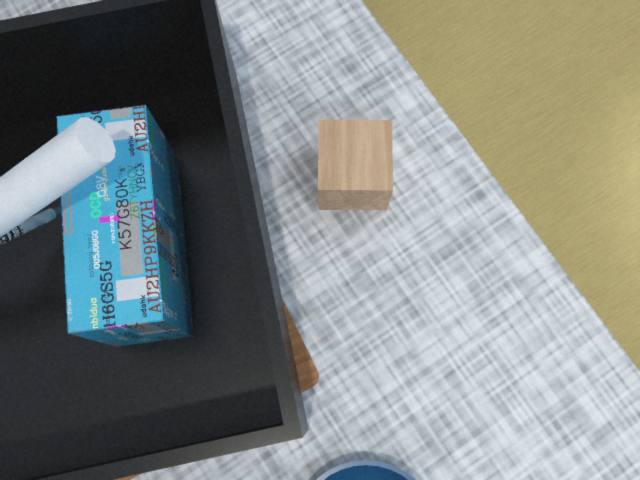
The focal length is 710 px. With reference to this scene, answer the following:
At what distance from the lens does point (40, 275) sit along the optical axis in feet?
1.61

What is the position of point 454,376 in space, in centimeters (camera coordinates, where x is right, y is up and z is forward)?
(9.0, -9.1, 47.7)

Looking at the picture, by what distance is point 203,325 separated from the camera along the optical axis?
0.48 m

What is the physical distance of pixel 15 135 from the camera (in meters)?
0.52

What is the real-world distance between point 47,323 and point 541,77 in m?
1.04

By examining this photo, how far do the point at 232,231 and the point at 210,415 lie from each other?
12.5 cm

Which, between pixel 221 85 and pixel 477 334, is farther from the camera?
pixel 477 334

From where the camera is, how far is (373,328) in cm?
48.4

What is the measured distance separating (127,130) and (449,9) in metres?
1.02

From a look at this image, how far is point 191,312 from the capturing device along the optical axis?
0.48 metres

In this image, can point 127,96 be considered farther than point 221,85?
Yes

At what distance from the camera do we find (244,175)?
1.258 feet

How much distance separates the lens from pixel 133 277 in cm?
39.6

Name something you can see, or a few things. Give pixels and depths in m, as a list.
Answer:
- box (127, 238): 0.401 m

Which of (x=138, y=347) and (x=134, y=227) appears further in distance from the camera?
(x=138, y=347)

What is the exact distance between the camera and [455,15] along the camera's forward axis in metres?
1.31

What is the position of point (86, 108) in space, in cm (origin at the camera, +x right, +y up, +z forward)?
(-16.8, 9.5, 51.3)

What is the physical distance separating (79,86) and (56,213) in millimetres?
87
